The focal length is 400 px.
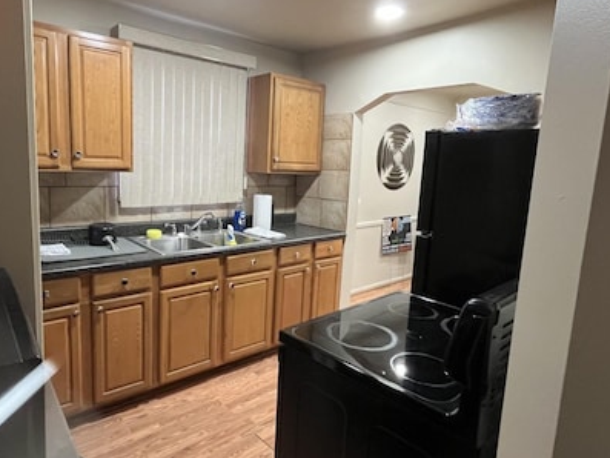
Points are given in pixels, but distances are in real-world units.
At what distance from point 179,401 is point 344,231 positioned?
1842 millimetres

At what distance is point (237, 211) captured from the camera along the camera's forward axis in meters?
3.26

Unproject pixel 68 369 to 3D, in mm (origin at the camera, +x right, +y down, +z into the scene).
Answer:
(-1242, 730, 1983)

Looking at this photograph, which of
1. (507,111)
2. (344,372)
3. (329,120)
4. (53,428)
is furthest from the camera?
(329,120)

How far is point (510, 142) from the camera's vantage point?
1728 mm

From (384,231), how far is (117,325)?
3483 millimetres

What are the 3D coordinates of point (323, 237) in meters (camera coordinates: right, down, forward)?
(0.12, 0.06, 3.21)

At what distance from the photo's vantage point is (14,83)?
78 centimetres

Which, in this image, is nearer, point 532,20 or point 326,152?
point 532,20

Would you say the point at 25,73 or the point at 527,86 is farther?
the point at 527,86

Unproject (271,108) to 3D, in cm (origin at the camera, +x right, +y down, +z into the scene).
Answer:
(-29, -96, 313)

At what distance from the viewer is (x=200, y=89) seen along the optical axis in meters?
2.92

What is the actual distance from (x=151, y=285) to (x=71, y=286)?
17.1 inches

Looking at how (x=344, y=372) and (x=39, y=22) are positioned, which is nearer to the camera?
(x=344, y=372)

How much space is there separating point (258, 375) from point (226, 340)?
0.35m

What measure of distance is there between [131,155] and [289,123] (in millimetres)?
1358

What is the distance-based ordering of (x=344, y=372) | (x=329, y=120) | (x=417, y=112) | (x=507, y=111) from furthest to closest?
(x=417, y=112) > (x=329, y=120) > (x=507, y=111) > (x=344, y=372)

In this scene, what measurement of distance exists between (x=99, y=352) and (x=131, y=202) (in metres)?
1.06

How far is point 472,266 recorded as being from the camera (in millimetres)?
1880

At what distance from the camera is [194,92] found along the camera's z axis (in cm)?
289

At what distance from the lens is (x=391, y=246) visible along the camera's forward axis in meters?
5.10

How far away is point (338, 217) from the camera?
139 inches

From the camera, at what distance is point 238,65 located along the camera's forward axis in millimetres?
3096
